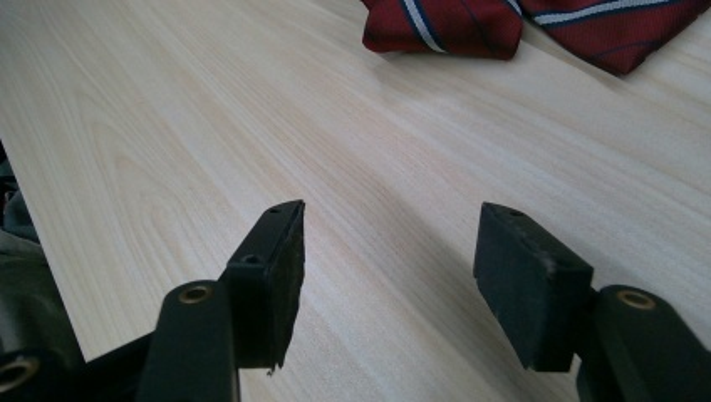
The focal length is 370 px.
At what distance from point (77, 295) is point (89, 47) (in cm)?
19.0

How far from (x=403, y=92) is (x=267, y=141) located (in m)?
0.07

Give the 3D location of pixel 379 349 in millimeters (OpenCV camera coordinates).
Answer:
(9, 56, 136)

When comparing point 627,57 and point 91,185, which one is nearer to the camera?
point 627,57

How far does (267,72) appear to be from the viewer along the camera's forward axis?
0.657ft

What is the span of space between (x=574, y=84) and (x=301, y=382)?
0.16 metres

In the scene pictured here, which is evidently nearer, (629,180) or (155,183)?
(629,180)

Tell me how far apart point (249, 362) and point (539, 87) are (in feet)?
0.47

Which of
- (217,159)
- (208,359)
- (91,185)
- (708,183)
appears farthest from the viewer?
(91,185)

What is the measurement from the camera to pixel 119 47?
258mm

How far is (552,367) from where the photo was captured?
7.2 cm

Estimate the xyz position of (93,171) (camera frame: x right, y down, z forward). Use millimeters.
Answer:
(-162, -18, 224)

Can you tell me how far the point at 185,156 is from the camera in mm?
201

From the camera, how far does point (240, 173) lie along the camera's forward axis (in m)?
0.18

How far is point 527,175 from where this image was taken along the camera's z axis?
138mm

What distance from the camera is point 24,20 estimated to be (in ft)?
1.05

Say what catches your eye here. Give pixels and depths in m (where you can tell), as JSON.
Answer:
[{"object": "pale wood-grain table", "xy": [208, 126], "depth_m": 0.202}, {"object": "bow tie", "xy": [594, 30]}]

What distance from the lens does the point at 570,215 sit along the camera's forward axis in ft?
0.42
